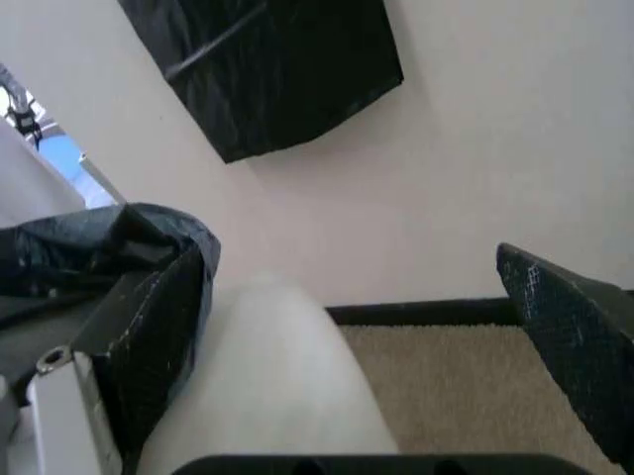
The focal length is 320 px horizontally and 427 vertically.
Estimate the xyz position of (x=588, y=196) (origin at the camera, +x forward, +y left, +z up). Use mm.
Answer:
(380, -333, 40)

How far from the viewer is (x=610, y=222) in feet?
1.283

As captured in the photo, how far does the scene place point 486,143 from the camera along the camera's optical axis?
385 mm

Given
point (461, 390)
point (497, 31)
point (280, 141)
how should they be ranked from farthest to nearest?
point (461, 390) → point (280, 141) → point (497, 31)

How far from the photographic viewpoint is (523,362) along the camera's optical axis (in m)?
0.523

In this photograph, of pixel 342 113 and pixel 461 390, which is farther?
pixel 461 390

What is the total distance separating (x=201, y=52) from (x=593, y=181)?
47.8 cm

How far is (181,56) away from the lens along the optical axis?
15.86 inches

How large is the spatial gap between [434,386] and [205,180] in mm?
512

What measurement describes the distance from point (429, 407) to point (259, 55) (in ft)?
1.671

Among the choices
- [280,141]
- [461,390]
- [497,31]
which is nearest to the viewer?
[497,31]

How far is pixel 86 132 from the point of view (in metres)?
0.638

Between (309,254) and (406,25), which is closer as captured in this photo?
(406,25)

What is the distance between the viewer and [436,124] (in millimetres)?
391

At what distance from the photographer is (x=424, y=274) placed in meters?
0.568

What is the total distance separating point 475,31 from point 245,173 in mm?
378

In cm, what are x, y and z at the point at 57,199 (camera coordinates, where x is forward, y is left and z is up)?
(114.7, 92.5, 11.2)

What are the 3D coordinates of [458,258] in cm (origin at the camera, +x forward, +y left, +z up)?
(51.8, -23.5, -2.2)

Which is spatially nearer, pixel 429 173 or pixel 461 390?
pixel 429 173

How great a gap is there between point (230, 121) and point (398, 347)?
18.27 inches

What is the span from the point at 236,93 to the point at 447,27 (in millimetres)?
247

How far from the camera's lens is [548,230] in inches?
16.82

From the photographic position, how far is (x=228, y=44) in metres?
0.363
